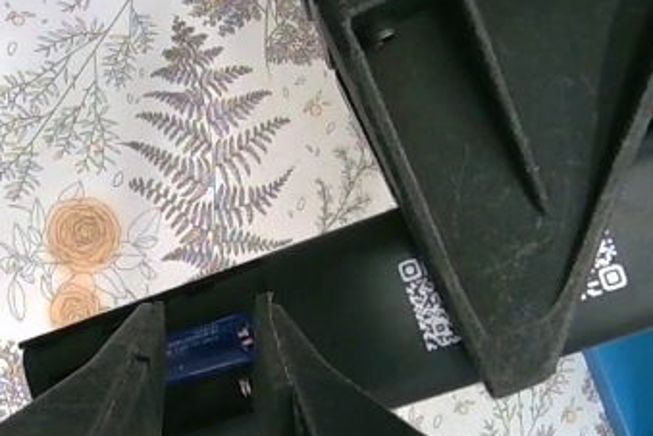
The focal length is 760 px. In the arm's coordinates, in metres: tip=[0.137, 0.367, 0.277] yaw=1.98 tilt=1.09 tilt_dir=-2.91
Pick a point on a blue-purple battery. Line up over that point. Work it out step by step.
Blue-purple battery: at (208, 348)
Where the gripper would land: (188, 321)
Error right in the image ≈ 0.004 m
Error up in the image ≈ -0.006 m
Image right, in the arm's axes = (cos(yaw), sin(yaw)) = (cos(1.98), sin(1.98)) = (-0.398, 0.917)
Image up, in the arm's axes = (-sin(yaw), cos(yaw)) = (-0.917, -0.398)
Move = error right * image right + error up * image up = 0.004 * (-0.398, 0.917) + (-0.006) * (-0.917, -0.398) = (0.004, 0.006) m
Target = tip + move = (0.137, 0.367) + (0.004, 0.006) = (0.141, 0.373) m
Length of the move = sqrt(0.004^2 + 0.006^2) = 0.007 m
Lined up to begin with (within 0.02 m)? 0.007 < 0.02, so yes
